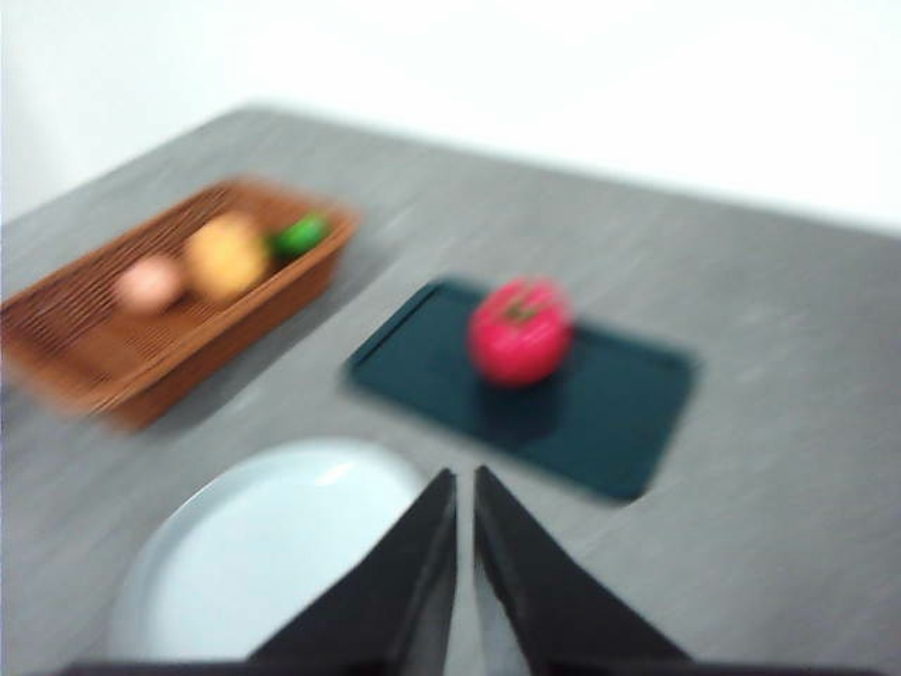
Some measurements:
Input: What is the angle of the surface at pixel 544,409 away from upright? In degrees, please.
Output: Approximately 89°
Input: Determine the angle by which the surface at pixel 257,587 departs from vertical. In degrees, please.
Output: Approximately 88°
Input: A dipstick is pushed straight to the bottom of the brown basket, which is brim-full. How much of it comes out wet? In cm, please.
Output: Approximately 5.9 cm
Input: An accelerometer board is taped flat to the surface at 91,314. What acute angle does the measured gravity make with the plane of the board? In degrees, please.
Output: Approximately 14°
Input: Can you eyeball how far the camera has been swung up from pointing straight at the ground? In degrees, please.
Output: Approximately 49°
